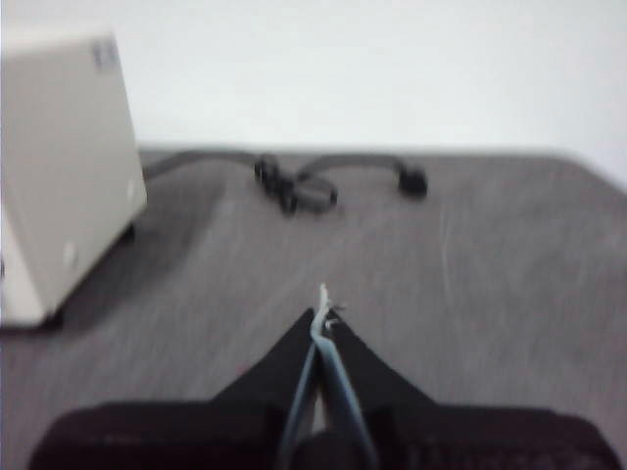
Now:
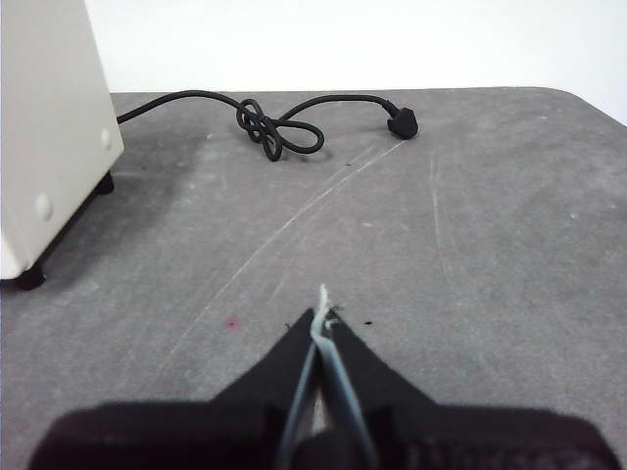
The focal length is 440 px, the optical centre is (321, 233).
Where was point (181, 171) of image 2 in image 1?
[200, 224]
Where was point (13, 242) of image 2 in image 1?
[42, 285]
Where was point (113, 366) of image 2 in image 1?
hidden
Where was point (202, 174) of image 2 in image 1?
[219, 227]
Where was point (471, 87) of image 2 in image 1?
[479, 151]
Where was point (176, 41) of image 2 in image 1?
[202, 103]
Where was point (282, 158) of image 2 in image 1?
[297, 213]
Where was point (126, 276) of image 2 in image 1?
[144, 322]
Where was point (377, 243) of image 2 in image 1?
[388, 298]
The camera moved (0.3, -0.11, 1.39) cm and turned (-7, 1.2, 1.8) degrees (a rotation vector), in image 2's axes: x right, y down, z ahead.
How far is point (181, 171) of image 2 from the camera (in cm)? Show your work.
Same point in image 1: (200, 224)
Lens distortion: small
Without the rotation = (200, 224) rotated by (7, -1.2, -1.8) degrees = (188, 174)
Parallax in x = 188 - 181 = 7 px, too small to triangulate
Depth: about 47.4 cm
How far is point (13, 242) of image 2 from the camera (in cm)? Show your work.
Same point in image 1: (42, 285)
Lens distortion: small
Without the rotation = (42, 285) rotated by (7, -1.2, -1.8) degrees = (32, 240)
Parallax in x = 32 - 13 = 19 px
Pixels from centre = 32 - 321 = -289 px
Depth = (focal length * move right - pixels from centre * move ahead) / parallax = (440 * 0.3 - (-289) * 1.39) / 19 = (132 - (-401.71)) / 19 = 533.71 / 19 = 28.1 cm
